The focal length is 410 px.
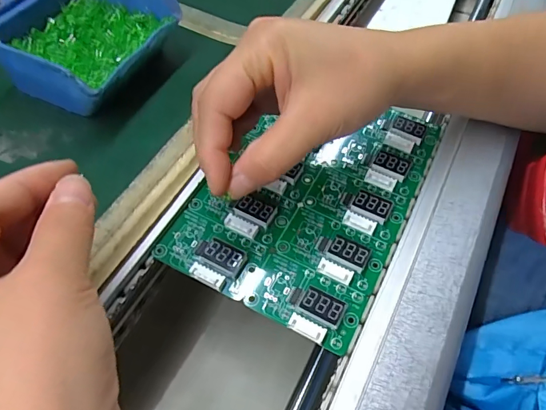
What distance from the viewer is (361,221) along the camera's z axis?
253mm

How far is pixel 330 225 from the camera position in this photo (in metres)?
0.258

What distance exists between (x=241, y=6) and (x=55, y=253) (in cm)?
28.8

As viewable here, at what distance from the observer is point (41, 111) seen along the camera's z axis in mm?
293

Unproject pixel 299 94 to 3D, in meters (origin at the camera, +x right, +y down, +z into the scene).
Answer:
(0.013, -0.052, 0.194)

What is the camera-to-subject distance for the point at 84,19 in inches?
12.31

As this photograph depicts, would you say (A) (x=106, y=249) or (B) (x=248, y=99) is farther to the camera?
(A) (x=106, y=249)

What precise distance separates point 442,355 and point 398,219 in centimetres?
8.7

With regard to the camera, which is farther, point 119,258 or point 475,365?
point 475,365

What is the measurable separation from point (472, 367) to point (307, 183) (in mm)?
263

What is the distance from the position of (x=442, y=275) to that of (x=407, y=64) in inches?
4.55

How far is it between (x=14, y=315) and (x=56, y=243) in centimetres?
3.2

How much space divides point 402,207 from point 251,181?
0.364 feet

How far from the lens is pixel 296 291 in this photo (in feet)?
0.769

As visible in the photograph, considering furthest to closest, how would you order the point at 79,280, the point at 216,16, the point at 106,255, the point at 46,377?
the point at 216,16, the point at 106,255, the point at 79,280, the point at 46,377

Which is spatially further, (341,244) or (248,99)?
(341,244)

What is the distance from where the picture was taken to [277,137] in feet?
0.658

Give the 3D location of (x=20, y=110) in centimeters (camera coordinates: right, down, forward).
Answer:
(-17.3, -6.5, 29.6)

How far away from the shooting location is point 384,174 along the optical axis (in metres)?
0.273

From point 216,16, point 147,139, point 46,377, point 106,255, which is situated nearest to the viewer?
point 46,377

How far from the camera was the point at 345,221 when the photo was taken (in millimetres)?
257

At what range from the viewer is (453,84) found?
0.230m

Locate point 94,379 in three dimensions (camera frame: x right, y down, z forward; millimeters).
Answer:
(-53, 51, 126)
